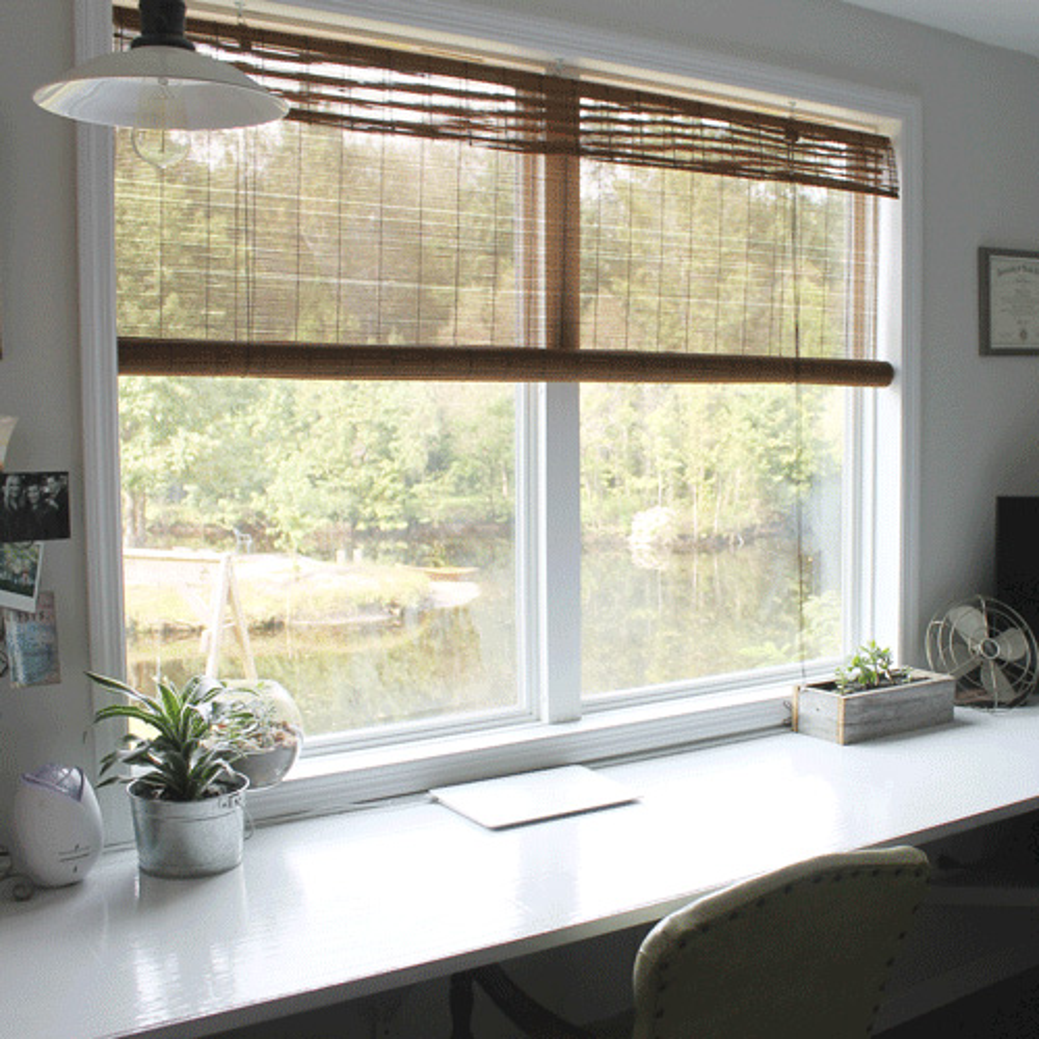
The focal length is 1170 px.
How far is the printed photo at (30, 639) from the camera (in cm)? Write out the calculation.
Endpoints: (41, 592), (49, 685)
True span ≈ 16.0 cm
Span in the image = √((49 - 41)² + (685 - 592)²) = 93 px
Distance from the camera = focal length × true span / span in the image = 1170 × 16.0 / 93 = 201.3 cm
